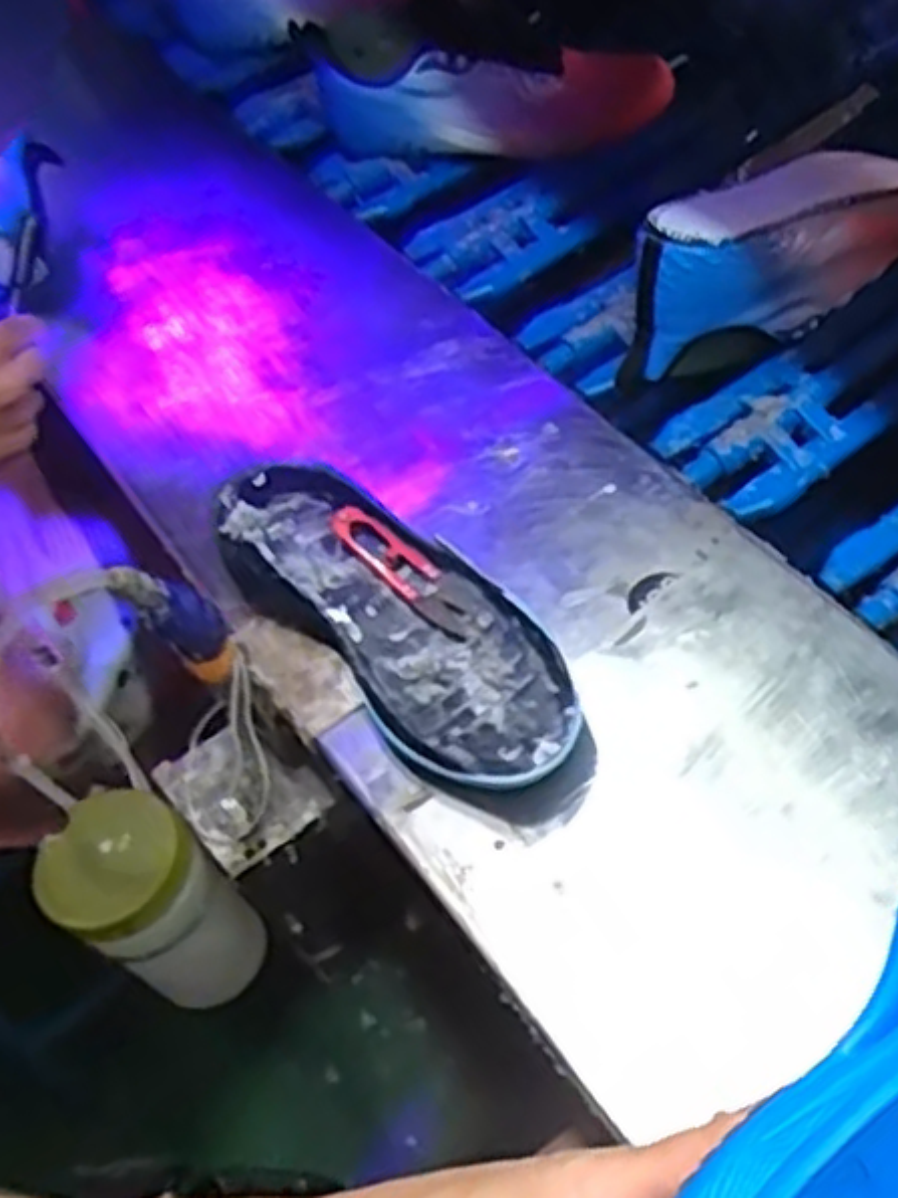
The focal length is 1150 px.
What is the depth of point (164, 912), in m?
0.580
